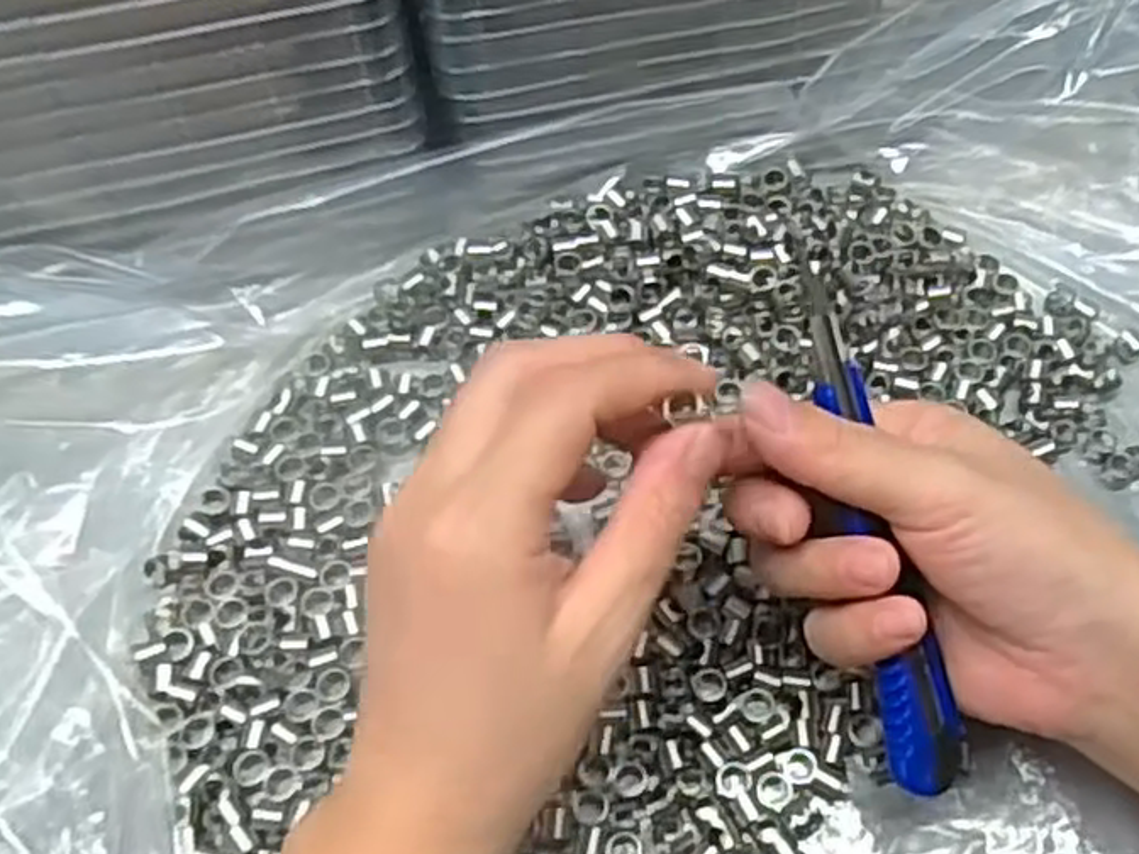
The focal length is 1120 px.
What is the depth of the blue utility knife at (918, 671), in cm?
29.2
